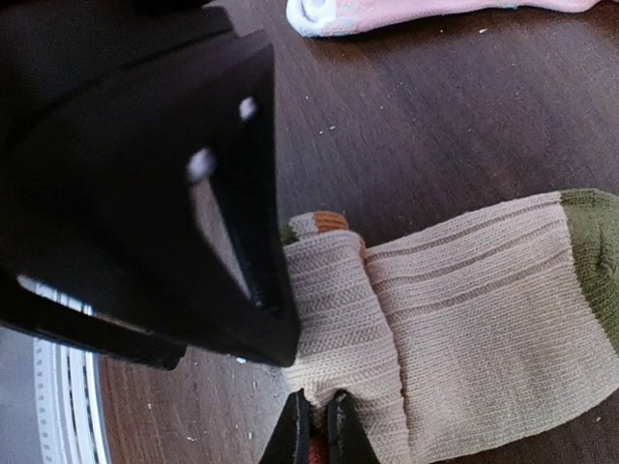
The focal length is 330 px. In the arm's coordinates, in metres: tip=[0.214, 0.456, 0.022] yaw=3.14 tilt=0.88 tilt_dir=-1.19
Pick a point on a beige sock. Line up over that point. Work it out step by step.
Beige sock: pixel (497, 299)
Spot straight below the gripper: (319, 405)
Offset right in the picture ~ 0.057 m
Offset up in the picture ~ 0.029 m
Picture right, in the arm's axes = (cos(yaw), sin(yaw)) = (cos(3.14), sin(3.14)) = (-1.000, 0.002)
Picture up, in the arm's axes = (-sin(yaw), cos(yaw)) = (-0.002, -1.000)
Move = offset right * picture right + offset up * picture up = 0.057 * (-1.000, 0.002) + 0.029 * (-0.002, -1.000) = (-0.057, -0.029) m
Goal = tip + move = (0.214, 0.456) + (-0.057, -0.029) = (0.157, 0.427) m
Length of the move = sqrt((-0.057)**2 + (-0.029)**2) = 0.064 m
Lined up already (within 0.02 m)? 0.064 >= 0.02, so no
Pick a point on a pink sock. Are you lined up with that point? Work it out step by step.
Pink sock: pixel (316, 18)
Spot straight below the gripper: (319, 405)
Offset right in the picture ~ 0.004 m
Offset up in the picture ~ 0.191 m
Picture right, in the arm's axes = (cos(yaw), sin(yaw)) = (cos(3.14), sin(3.14)) = (-1.000, 0.002)
Picture up, in the arm's axes = (-sin(yaw), cos(yaw)) = (-0.002, -1.000)
Move = offset right * picture right + offset up * picture up = 0.004 * (-1.000, 0.002) + 0.191 * (-0.002, -1.000) = (-0.004, -0.191) m
Goal = tip + move = (0.214, 0.456) + (-0.004, -0.191) = (0.210, 0.265) m
Length of the move = sqrt((-0.004)**2 + (-0.191)**2) = 0.191 m
Lined up (within 0.02 m)? 0.191 >= 0.02, so no
